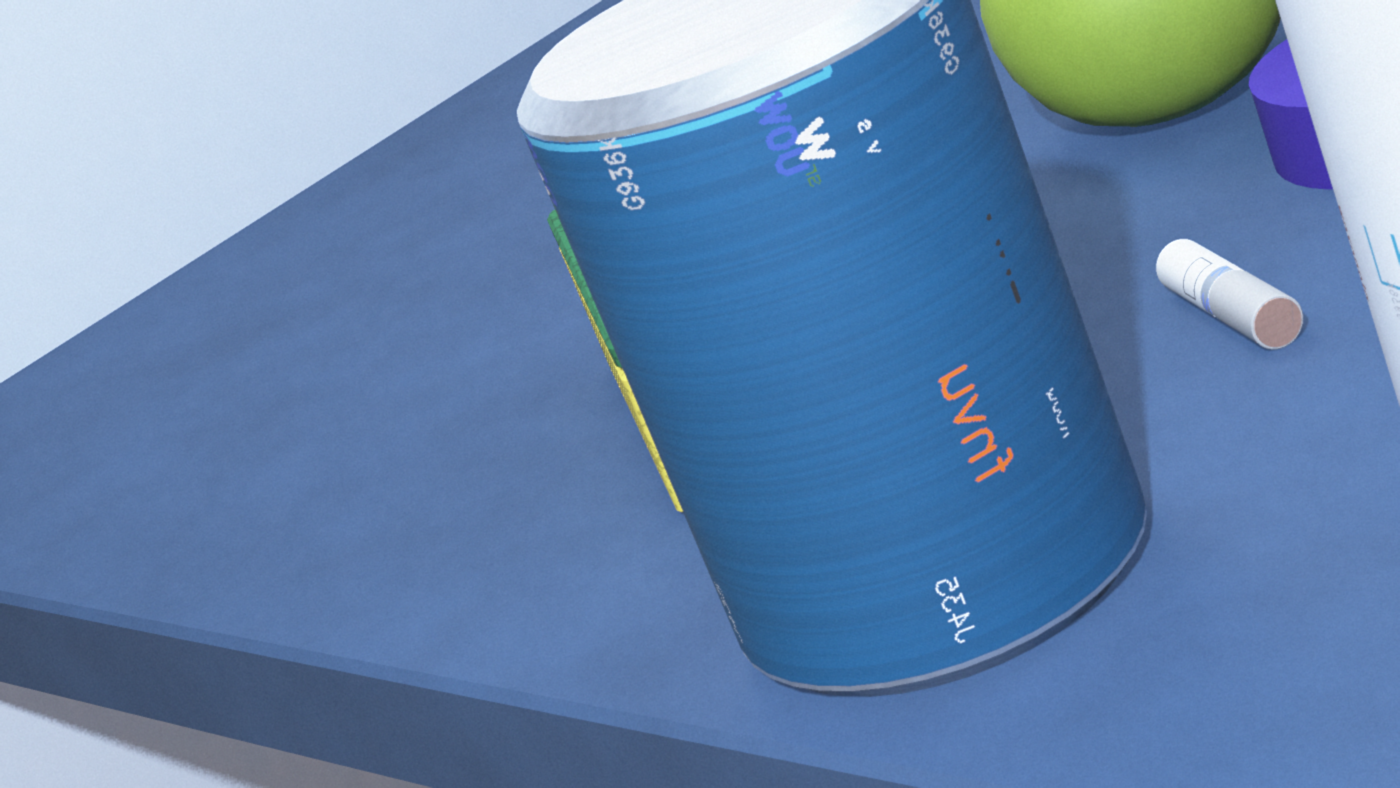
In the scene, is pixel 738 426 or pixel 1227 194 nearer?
pixel 738 426

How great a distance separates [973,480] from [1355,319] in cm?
11.6

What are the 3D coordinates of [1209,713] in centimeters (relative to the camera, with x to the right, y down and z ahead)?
(7.6, 4.8, 41.3)

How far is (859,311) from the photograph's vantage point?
1.377 ft

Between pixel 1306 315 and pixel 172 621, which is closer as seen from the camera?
pixel 1306 315

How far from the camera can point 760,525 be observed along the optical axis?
0.441 metres

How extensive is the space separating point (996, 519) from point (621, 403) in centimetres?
18.7

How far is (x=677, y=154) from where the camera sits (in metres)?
0.411

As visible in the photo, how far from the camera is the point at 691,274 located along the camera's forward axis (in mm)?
421

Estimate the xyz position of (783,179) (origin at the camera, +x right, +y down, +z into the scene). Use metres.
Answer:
(0.012, -0.032, 0.411)

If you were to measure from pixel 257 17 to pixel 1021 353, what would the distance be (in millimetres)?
475

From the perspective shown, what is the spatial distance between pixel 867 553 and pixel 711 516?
0.094 feet

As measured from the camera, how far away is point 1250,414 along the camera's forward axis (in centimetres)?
49.5

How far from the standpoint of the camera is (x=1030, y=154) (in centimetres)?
65.6

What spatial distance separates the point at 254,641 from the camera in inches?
22.39

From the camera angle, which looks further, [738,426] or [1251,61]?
[1251,61]

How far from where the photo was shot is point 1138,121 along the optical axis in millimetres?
630
